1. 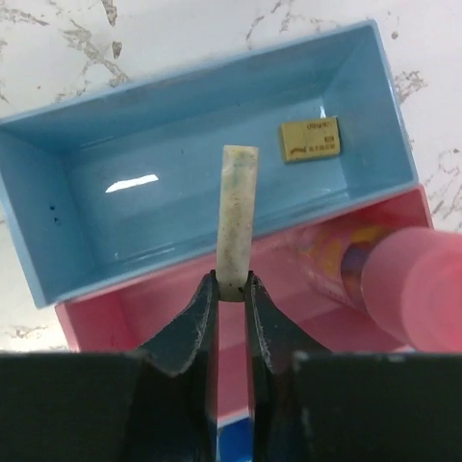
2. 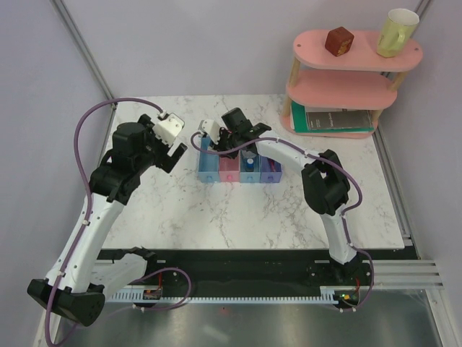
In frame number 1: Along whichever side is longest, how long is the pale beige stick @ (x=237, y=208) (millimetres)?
55
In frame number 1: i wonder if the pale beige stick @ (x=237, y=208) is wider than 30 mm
no
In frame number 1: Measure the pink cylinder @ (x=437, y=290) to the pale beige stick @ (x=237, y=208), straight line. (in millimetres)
68
